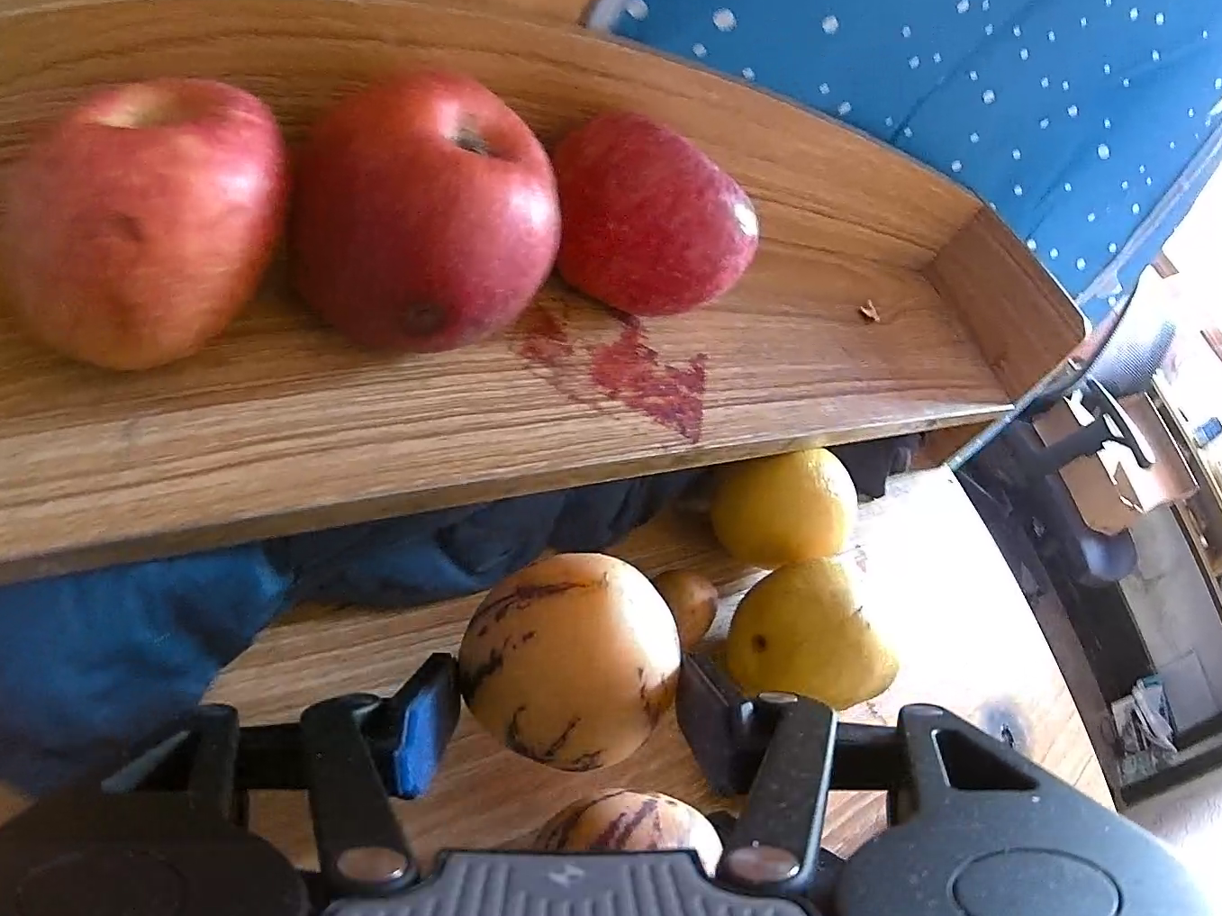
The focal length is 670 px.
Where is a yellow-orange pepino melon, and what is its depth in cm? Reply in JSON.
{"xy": [569, 664], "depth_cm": 12.3}
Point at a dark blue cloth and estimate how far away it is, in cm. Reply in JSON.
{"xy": [113, 650], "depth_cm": 12.3}
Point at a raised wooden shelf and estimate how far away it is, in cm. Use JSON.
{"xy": [293, 425], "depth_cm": 13.8}
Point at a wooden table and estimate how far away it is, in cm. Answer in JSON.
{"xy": [347, 659], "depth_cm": 18.2}
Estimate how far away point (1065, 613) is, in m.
1.749
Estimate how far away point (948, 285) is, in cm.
34.8
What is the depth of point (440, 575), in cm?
19.4
